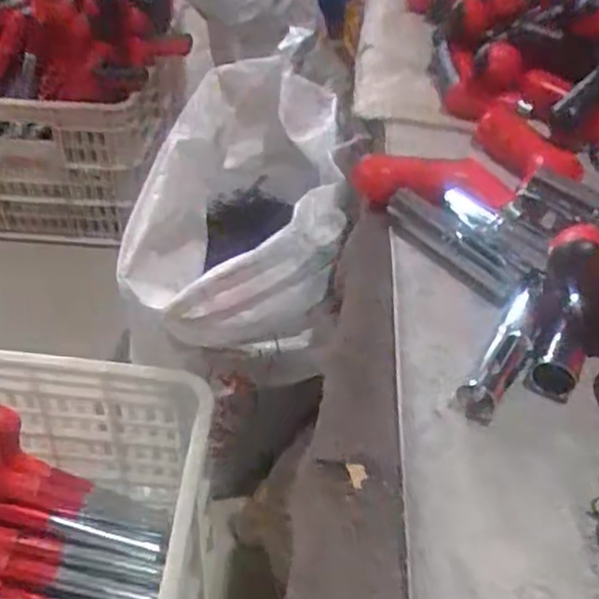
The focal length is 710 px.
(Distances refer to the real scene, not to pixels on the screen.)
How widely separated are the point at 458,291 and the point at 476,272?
0.020m

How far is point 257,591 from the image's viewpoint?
3.273 ft

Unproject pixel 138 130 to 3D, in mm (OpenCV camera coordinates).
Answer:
(-287, -301, 1267)

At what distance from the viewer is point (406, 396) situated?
444 millimetres

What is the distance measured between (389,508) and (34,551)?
63.3 centimetres

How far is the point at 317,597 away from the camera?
350 millimetres

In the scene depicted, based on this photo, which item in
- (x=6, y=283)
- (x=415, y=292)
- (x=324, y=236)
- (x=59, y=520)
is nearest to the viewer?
(x=415, y=292)

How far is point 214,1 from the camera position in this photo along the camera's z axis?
1355 mm

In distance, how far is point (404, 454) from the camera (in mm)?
414

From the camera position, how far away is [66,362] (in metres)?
0.793

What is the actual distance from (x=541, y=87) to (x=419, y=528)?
1.510 ft

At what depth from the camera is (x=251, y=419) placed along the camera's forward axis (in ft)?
3.147

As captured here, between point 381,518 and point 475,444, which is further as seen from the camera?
point 475,444

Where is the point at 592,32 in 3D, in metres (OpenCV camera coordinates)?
(0.279, -0.255, 0.679)

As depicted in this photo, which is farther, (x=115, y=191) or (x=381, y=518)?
(x=115, y=191)

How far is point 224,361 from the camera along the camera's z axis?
83.9 cm

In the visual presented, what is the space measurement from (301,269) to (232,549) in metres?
0.474

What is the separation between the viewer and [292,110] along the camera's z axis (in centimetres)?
94.5

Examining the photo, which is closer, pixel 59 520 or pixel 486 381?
pixel 486 381

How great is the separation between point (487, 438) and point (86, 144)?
3.501 feet

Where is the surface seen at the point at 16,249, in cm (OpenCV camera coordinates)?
(-57.4, -10.2, 143.3)

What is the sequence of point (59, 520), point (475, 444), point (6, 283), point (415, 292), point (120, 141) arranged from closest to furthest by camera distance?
point (475, 444) → point (415, 292) → point (59, 520) → point (120, 141) → point (6, 283)

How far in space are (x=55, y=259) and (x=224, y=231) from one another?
1.506 feet
